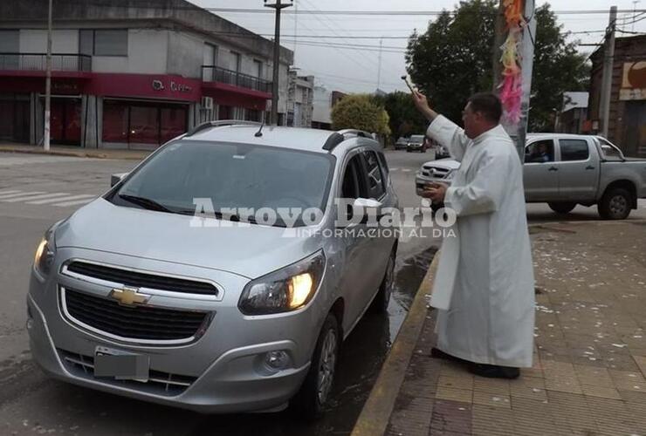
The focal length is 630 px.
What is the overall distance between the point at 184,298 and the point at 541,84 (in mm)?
33302

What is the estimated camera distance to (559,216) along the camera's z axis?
14.9 meters

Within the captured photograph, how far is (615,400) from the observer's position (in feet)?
13.5

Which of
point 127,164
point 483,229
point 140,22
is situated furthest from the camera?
point 140,22

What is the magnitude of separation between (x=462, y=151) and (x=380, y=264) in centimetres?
149

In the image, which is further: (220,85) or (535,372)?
(220,85)

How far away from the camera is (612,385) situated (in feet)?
14.2

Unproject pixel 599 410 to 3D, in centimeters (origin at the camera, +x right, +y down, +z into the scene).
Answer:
(173, 120, 395)

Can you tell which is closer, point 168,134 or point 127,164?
point 127,164

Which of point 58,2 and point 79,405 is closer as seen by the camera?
point 79,405

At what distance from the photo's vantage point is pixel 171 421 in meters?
3.80

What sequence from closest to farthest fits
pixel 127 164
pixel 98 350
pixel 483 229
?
pixel 98 350 → pixel 483 229 → pixel 127 164

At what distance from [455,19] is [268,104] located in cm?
1409

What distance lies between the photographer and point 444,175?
13.9m

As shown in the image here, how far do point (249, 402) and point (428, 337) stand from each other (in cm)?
228

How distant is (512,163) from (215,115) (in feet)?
111

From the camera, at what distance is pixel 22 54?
113ft

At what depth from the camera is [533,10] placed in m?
5.81

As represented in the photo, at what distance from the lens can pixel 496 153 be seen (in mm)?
4109

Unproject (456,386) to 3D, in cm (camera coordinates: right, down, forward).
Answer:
(89, 113, 421)

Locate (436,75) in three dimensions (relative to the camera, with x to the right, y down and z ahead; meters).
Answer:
(6.32, -7.98, 35.25)

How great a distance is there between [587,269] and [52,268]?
674 cm

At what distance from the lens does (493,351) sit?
4270 millimetres
